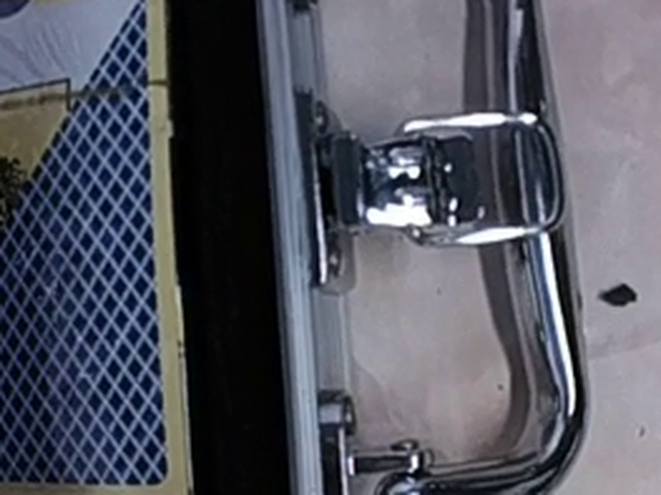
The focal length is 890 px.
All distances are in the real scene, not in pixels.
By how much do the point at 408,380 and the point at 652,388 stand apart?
0.138 feet

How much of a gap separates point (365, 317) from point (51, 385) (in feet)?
0.180

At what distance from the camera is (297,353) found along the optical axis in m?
0.124

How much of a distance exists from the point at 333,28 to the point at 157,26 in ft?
0.115

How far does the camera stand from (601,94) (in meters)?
0.150

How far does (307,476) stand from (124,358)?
3.7 centimetres

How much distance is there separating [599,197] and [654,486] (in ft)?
0.166

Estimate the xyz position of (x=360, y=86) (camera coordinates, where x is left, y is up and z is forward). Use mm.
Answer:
(-6, 29, 159)

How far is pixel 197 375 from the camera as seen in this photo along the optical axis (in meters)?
0.135

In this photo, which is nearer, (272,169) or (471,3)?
(272,169)

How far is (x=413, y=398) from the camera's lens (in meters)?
0.152

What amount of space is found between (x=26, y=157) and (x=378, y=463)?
0.255 feet

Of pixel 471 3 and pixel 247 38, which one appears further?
pixel 471 3

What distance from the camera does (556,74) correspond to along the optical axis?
0.498 ft

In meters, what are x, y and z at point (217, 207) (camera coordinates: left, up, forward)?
(0.017, 0.006, 0.133)

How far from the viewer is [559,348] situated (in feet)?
0.453

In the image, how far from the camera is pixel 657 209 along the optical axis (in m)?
0.146

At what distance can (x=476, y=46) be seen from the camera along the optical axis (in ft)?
0.509

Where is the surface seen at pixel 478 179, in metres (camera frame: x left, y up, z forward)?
(-0.023, 0.010, 0.136)

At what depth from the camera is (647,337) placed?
0.144m
